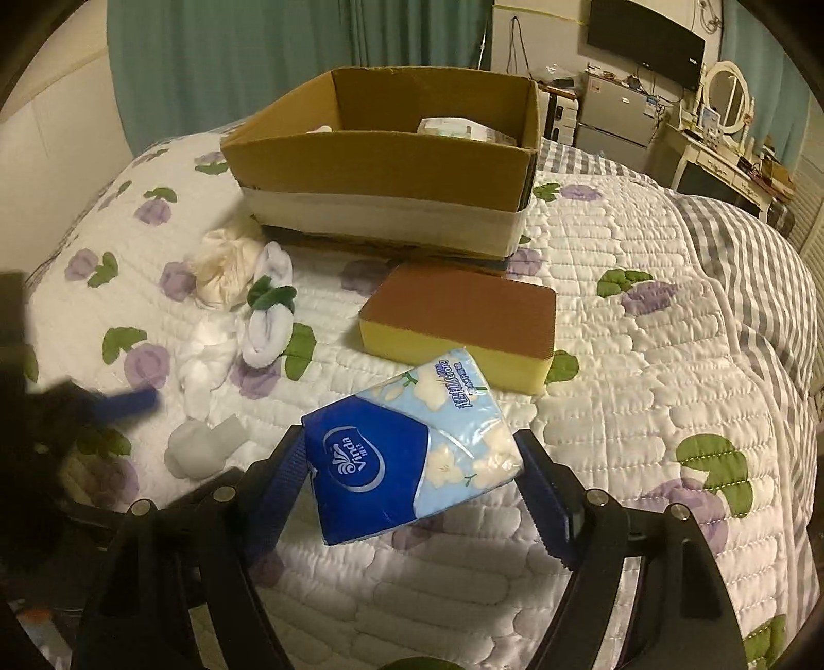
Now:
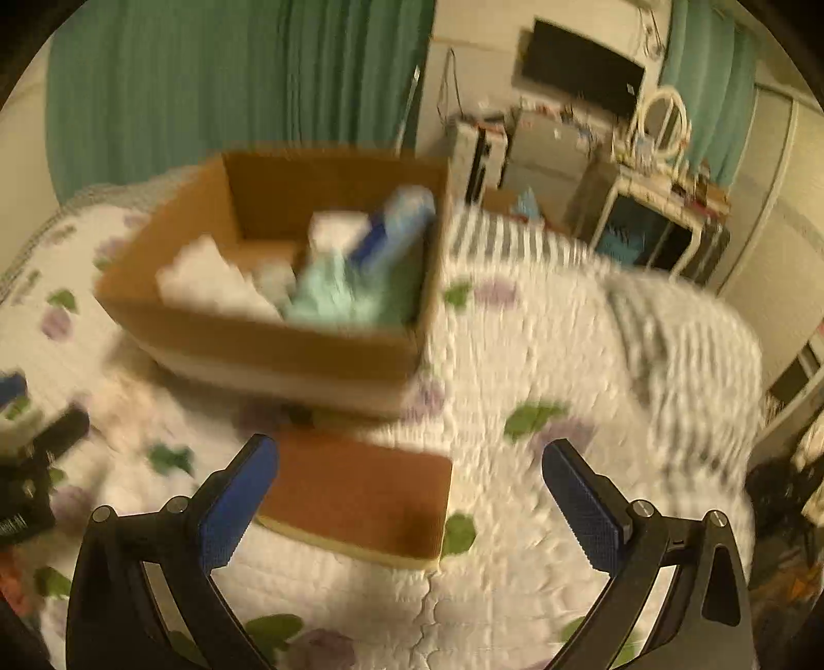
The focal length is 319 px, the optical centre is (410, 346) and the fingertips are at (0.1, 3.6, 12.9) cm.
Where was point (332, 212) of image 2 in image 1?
[432, 118]
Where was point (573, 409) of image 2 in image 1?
[656, 274]
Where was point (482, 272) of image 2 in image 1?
[566, 178]
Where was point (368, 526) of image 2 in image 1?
[484, 333]
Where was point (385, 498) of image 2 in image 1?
[498, 313]
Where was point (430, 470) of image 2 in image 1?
[538, 295]
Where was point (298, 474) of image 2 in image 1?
[415, 293]
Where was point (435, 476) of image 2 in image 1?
[543, 300]
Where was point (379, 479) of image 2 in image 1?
[491, 298]
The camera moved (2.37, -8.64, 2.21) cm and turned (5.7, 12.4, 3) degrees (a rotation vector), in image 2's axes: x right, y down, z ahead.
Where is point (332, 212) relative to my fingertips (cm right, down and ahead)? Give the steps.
Same point in image 1: (432, 118)
Lens distortion: too large to triangulate
Depth by eye ≈ 27.8 cm
Right of the camera ≈ -7.5 cm
Down from the camera ≈ -12.7 cm
From the fingertips = (right, down, depth) − fingertips = (-7.5, -12.7, 27.8) − (0.1, 3.6, 12.9) = (-7.6, -16.3, 14.9) cm
Is that point where the fingertips would close? no
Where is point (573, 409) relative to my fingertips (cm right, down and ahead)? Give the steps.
Same point in image 1: (656, 274)
Lens distortion: too large to triangulate
Depth by eye ≈ 20.4 cm
Right of the camera ≈ 11.7 cm
Down from the camera ≈ 4.5 cm
From the fingertips = (right, down, depth) − fingertips = (11.7, 4.5, 20.4) − (0.1, 3.6, 12.9) = (11.6, 0.9, 7.5) cm
Is that point where the fingertips would close? no
